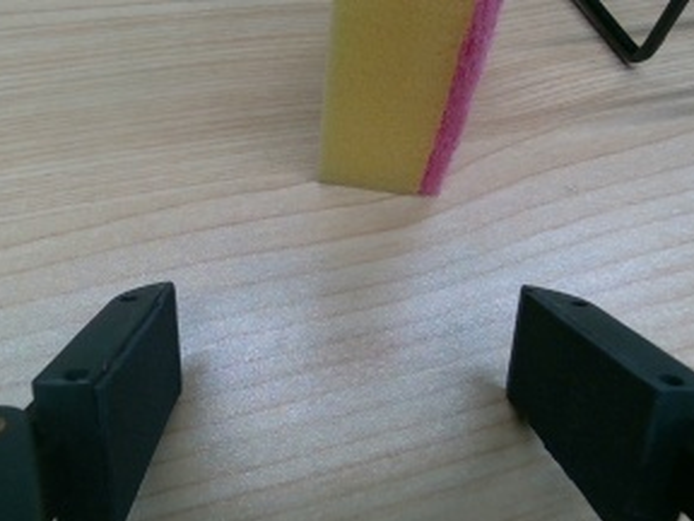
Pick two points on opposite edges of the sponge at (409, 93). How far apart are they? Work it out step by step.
Physical size ≈ 2.9 cm
Edge pixels: (326, 86), (470, 99)
Size in pixels = sqrt((470 - 326)^2 + (99 - 86)^2) = 145 px
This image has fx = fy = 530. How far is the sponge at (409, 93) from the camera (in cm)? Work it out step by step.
Distance from the camera = focal length * physical size / size in pixels = 530 * 2.9 / 145 = 10.6 cm
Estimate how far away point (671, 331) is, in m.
0.12
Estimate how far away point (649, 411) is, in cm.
6.3
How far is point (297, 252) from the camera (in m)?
0.12
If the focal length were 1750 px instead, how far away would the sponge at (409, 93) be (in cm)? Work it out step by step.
Distance from the camera = focal length * physical size / size in pixels = 1750 * 2.9 / 145 = 35.0 cm
